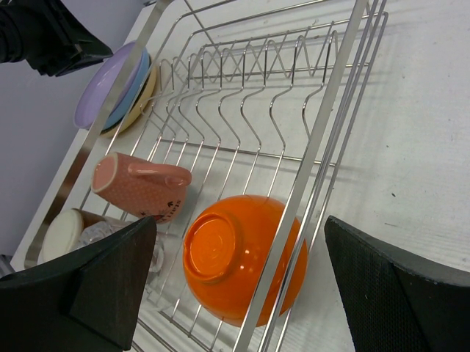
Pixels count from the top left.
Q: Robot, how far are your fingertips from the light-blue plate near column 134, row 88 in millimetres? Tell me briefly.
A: approx 442mm
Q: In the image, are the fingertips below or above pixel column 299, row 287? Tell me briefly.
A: In the image, the fingertips are above pixel column 299, row 287.
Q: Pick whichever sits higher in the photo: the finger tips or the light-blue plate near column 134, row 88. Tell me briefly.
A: In the photo, the light-blue plate near column 134, row 88 appears higher than the finger tips.
